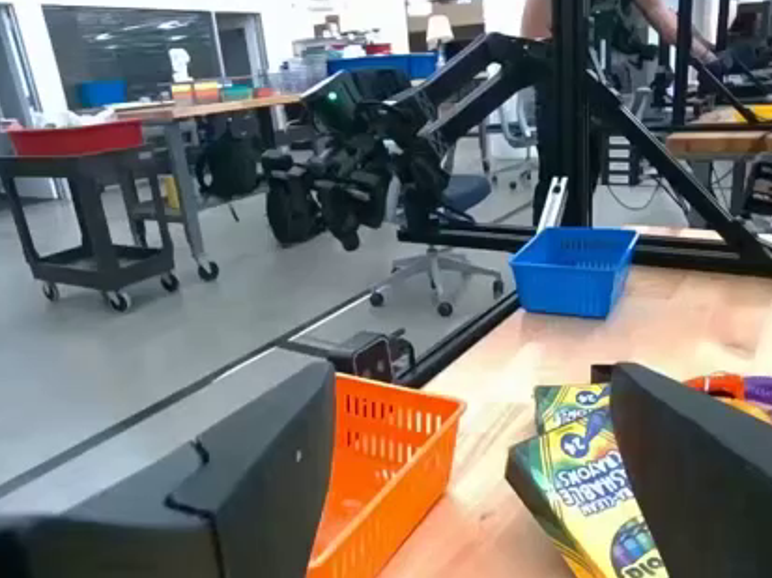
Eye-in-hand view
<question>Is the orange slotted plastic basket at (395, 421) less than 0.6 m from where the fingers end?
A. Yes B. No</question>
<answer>A. Yes</answer>
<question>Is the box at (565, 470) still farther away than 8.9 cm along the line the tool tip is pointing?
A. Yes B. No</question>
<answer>A. Yes</answer>
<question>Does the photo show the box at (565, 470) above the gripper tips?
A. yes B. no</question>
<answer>B. no</answer>
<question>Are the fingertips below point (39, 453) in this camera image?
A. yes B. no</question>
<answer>B. no</answer>
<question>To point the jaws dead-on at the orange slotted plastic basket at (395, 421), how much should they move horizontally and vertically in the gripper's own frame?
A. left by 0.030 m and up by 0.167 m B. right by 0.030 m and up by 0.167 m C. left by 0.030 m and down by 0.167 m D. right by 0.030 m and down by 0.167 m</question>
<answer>C. left by 0.030 m and down by 0.167 m</answer>
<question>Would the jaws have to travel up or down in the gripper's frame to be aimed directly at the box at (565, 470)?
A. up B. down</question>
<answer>B. down</answer>
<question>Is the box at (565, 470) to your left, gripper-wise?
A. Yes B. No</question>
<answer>B. No</answer>
